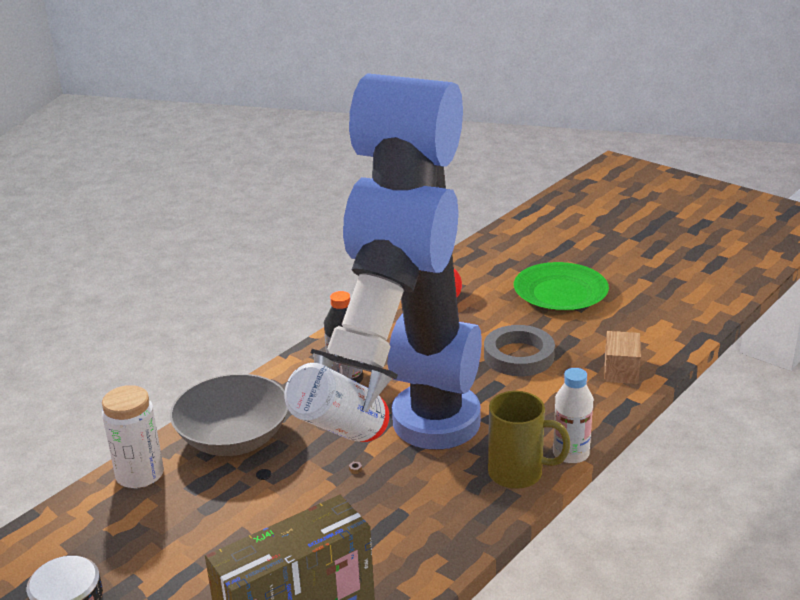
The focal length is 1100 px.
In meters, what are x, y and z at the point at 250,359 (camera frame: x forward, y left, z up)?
(3.256, 0.443, -0.176)

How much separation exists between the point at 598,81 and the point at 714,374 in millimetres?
1831

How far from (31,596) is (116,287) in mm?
2435

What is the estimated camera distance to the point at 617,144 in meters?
4.534

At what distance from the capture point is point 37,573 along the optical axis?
132.9 cm

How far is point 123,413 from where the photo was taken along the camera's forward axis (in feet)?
4.731

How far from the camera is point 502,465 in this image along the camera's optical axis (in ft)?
4.834

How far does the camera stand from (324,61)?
4833 mm

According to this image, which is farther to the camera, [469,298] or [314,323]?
[314,323]

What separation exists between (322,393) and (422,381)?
38.0 cm

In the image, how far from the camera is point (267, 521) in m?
1.446

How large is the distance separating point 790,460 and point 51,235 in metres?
2.638

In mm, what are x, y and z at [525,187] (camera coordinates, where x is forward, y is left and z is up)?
(4209, -481, 431)

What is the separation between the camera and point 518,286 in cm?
191.5

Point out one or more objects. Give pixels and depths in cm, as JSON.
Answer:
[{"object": "block", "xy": [622, 357], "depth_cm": 166.4}]

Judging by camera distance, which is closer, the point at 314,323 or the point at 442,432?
the point at 442,432

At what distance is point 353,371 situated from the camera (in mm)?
1690

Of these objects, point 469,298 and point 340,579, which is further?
point 469,298
